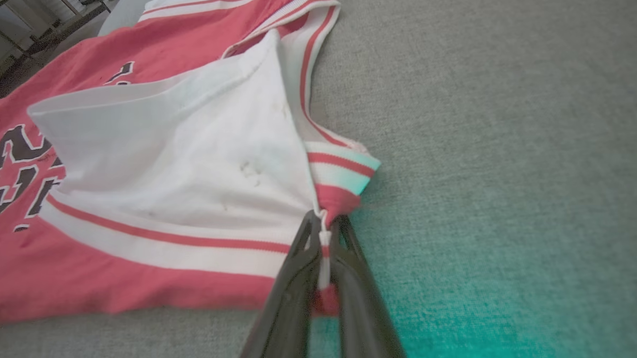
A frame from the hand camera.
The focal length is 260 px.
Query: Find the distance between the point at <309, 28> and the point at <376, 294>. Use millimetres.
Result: 164
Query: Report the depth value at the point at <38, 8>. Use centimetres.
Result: 237.4
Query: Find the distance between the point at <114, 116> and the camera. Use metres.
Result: 0.133
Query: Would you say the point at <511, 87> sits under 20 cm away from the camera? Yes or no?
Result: Yes.
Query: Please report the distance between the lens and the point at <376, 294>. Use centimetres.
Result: 6.3
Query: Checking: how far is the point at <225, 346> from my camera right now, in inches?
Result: 3.6
